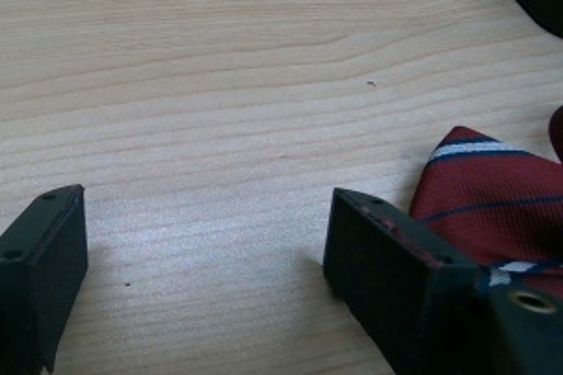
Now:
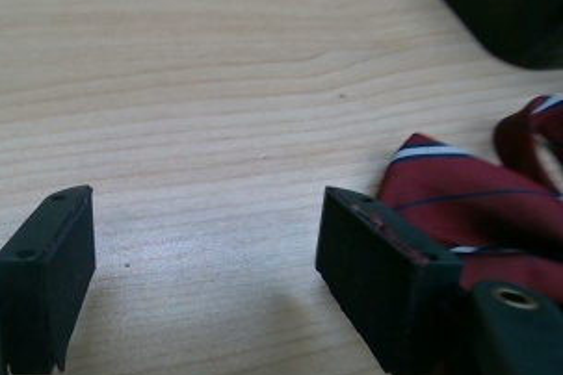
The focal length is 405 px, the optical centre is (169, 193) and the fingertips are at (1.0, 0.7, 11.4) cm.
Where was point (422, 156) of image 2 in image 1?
[465, 154]
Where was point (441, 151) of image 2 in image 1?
[488, 147]
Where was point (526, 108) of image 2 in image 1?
out of view
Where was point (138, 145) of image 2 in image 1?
[140, 145]
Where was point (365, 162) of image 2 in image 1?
[398, 160]
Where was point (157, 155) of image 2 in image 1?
[161, 155]
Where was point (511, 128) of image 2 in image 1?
out of view
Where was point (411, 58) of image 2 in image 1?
[451, 37]
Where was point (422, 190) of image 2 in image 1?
[466, 194]
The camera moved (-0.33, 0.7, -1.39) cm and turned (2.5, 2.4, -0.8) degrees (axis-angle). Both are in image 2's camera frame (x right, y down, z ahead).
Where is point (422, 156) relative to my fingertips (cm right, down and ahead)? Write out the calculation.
Same point in image 1: (465, 154)
Lens distortion: small
Without the rotation = (465, 154) rotated by (-2.5, -2.4, 0.8) degrees = (439, 177)
Parallax in y = 177 - 156 = 21 px
Pixels from centre = 177 - 193 = -16 px
Depth = (focal length × move down - pixels from centre × move ahead) / parallax = (405 × 0.7 - (-16) × (-1.39)) / 21 = (283.5 - 22.24) / 21 = 261.26 / 21 = 12.4 cm
Right of the camera = (x - centre x) × depth / focal length = (422 - 169) × 12.4 / 405 = 7.7 cm
Down from the camera = (y - centre y) × depth / focal length = (156 - 193) × 12.4 / 405 = -1.1 cm
From the fingertips = (right, down, depth) - fingertips = (7.7, -1.1, 12.4) - (1.0, 0.7, 11.4) = (6.7, -1.8, 1.0) cm
Between the fingers? no
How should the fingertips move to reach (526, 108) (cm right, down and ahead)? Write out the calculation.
Same point in image 1: out of view, so can't triangulate
Estimated depth ≈ 13.5 cm
Right of the camera ≈ 12.1 cm
Down from the camera ≈ -2.9 cm
From the fingertips = (right, down, depth) - fingertips = (12.1, -2.9, 13.5) - (1.0, 0.7, 11.4) = (11.1, -3.6, 2.1) cm
Between the fingers? no
